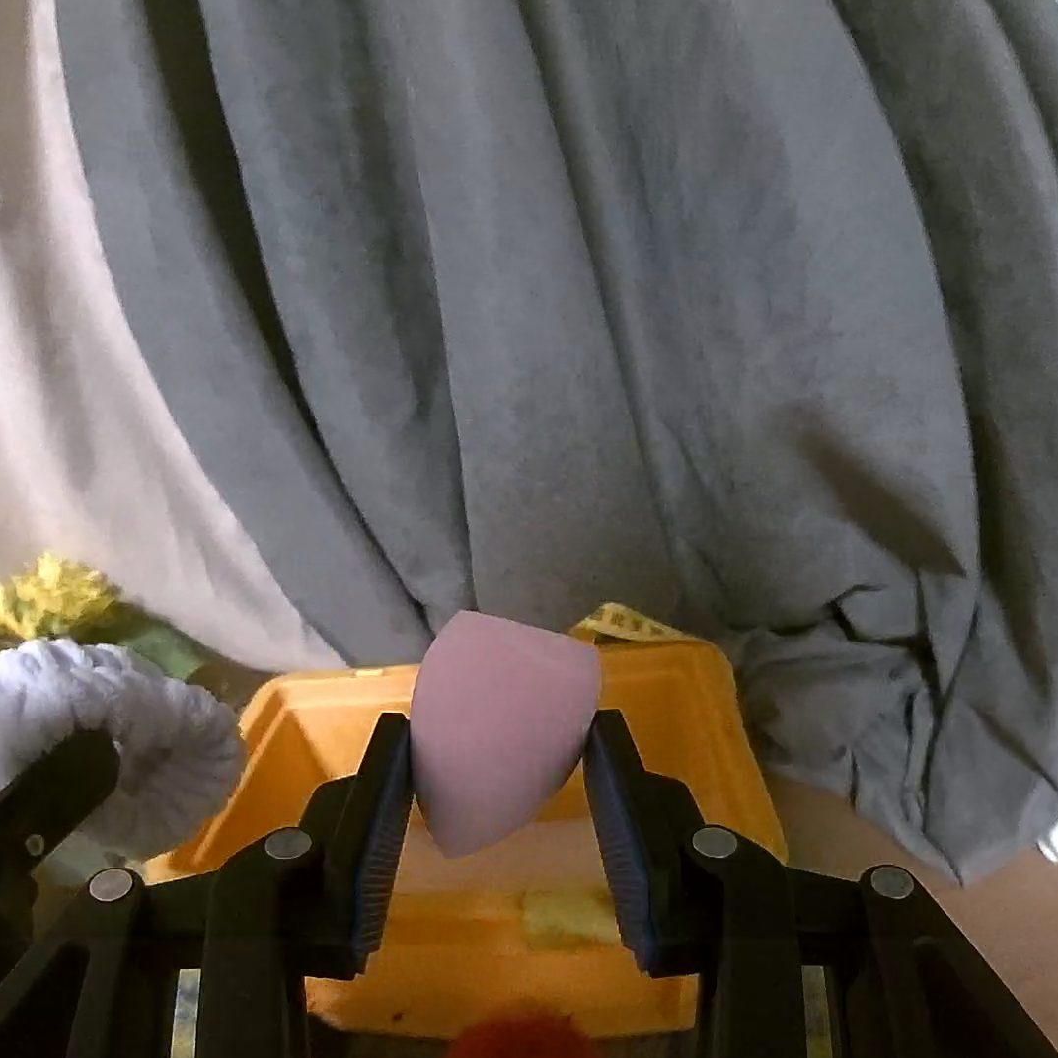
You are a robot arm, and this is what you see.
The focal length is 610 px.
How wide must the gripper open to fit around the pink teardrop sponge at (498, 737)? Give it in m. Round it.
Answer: 0.03m
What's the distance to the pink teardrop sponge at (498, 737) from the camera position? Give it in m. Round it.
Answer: 0.10m
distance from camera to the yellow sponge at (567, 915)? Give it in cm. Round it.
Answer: 19cm
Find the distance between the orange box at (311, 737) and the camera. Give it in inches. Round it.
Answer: 16in
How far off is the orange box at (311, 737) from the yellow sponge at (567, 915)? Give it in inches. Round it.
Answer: 10in
